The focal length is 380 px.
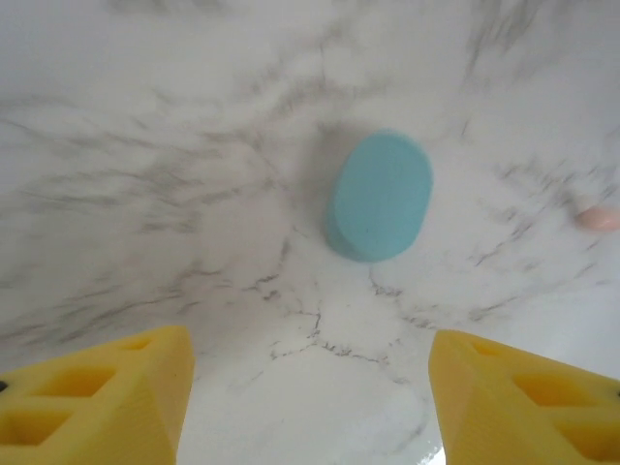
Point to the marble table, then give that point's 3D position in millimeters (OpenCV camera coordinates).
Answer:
(146, 194), at (-69, -16, 162)

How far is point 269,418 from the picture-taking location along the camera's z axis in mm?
152

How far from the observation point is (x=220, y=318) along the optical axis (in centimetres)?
15.7

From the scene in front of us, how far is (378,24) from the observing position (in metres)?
0.22

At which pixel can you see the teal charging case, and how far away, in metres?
(380,197), 0.161 metres

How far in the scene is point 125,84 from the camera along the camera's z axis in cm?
17.2

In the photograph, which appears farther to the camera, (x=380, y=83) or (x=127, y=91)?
(x=380, y=83)

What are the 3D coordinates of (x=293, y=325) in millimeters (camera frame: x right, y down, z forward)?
(-6, 40, 163)

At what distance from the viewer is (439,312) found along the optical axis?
182 mm

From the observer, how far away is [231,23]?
19.4 cm

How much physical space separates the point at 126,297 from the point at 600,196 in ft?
0.88

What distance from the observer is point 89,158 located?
6.29 inches

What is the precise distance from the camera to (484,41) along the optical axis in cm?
23.8

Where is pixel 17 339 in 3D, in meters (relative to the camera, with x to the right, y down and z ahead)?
(-0.106, 0.039, 0.137)

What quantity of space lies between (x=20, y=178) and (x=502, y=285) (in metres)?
0.23

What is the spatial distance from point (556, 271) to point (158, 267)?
20.4cm

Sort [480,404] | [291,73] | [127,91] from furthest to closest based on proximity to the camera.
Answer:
[291,73] → [127,91] → [480,404]

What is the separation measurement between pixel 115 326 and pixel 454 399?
0.411 ft

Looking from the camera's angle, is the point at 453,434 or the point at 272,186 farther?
the point at 272,186
